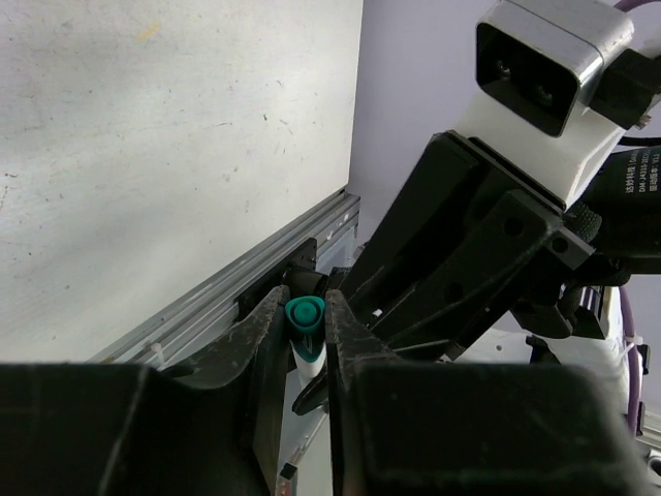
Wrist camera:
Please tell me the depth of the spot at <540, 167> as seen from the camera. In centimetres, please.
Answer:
Close to 15.8 cm.
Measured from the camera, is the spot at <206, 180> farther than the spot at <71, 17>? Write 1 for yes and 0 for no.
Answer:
1
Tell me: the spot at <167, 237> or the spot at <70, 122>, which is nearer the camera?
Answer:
Pretty sure it's the spot at <70, 122>.
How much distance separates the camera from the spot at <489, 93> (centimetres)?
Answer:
I'd say 16.0 cm.
